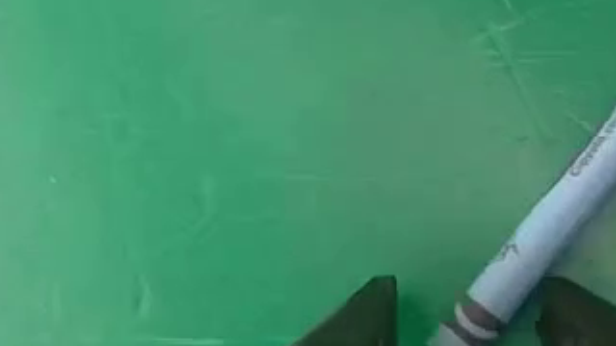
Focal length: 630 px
The actual distance between the spot at (64, 22) and the spot at (559, 202) is close to 11.3 centimeters.
The direct distance between the spot at (374, 216) and the spot at (407, 268) works out to 1.2 centimeters.
From the camera's viewpoint, the farther of the spot at (599, 100) and the spot at (20, 222) is the spot at (20, 222).
The real-world distance between the spot at (20, 222) and the spot at (599, 100) is approximately 11.9 centimeters.
The scene depth at the spot at (64, 22) is 14.9 centimeters.
Seen from the camera, of the spot at (220, 195) and the spot at (559, 202) the further one is the spot at (220, 195).
Along the camera's viewing axis, the spot at (374, 216) is 11.6 centimeters out.
